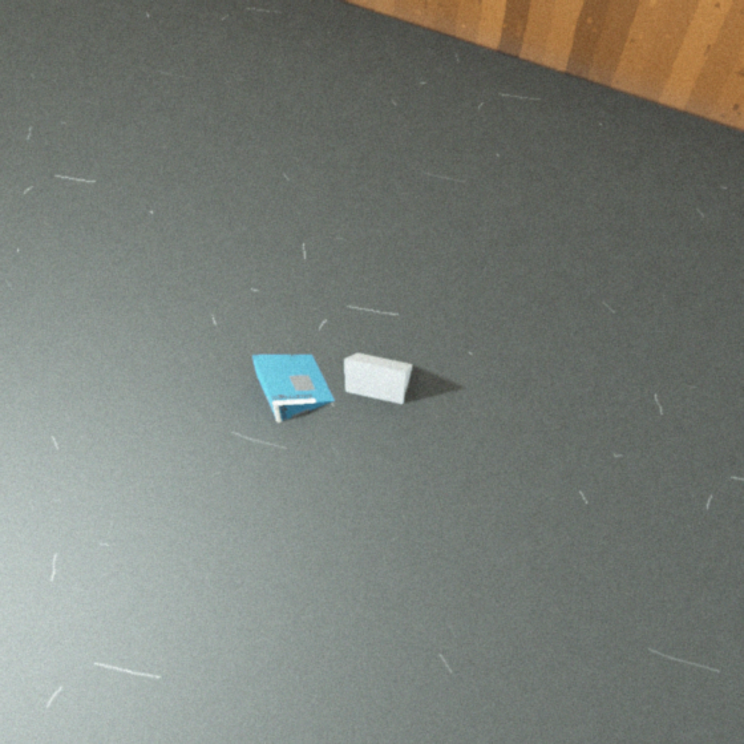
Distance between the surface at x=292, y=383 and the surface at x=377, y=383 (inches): 3
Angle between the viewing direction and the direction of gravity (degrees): 32
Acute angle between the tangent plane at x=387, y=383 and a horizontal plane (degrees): 90
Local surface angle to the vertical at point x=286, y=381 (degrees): 59
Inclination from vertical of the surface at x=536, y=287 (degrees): 90
